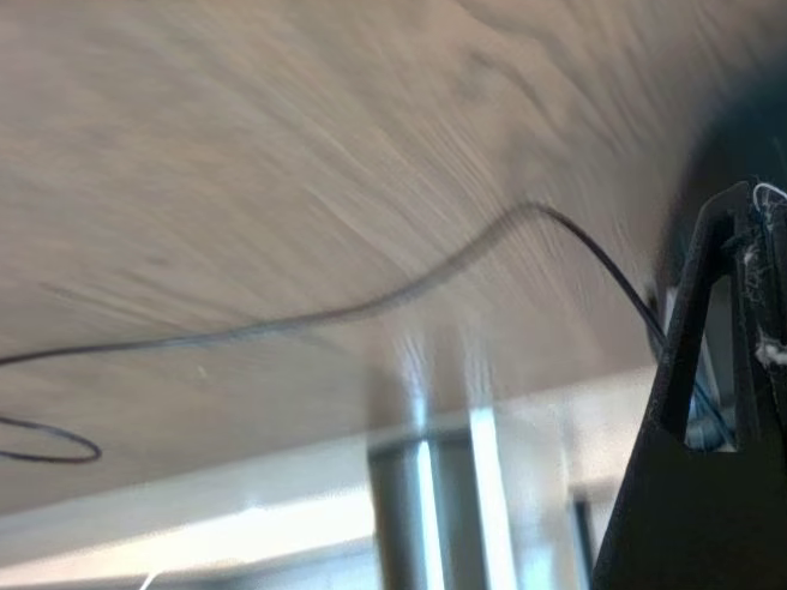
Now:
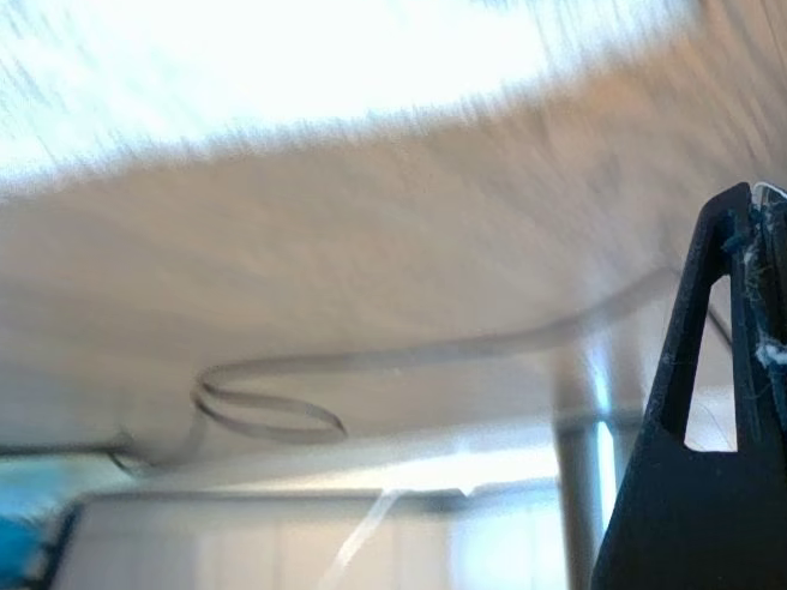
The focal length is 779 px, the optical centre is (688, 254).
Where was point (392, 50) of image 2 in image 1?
out of view
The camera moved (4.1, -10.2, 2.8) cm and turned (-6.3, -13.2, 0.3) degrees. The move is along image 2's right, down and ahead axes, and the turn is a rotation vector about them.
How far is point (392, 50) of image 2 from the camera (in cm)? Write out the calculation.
In image 1: out of view, so can't triangulate
Estimated depth ≈ 29.1 cm
